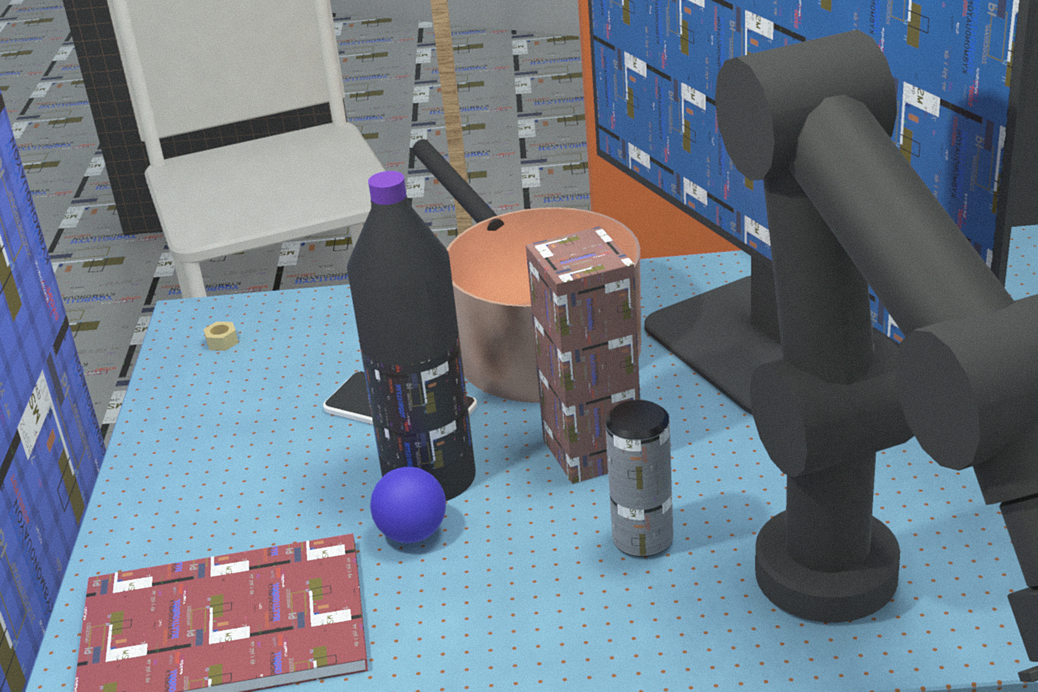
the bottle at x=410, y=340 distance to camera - 4.1 ft.
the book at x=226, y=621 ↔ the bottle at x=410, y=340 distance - 0.9 ft.
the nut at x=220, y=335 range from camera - 5.2 ft.
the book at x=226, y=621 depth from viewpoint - 4.0 ft.
